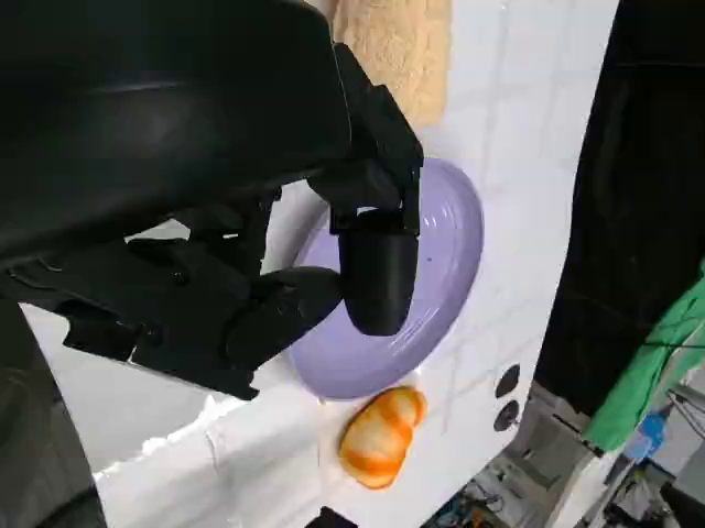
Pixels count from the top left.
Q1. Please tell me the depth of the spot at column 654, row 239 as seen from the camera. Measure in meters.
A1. 0.703 m

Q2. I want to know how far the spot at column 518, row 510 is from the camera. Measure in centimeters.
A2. 195.9 cm

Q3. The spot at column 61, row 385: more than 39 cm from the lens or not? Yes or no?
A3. no

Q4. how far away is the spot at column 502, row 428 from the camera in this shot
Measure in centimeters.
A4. 66.0 cm

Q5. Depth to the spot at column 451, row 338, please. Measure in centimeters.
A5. 44.9 cm

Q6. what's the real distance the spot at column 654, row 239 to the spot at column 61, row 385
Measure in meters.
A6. 0.807 m

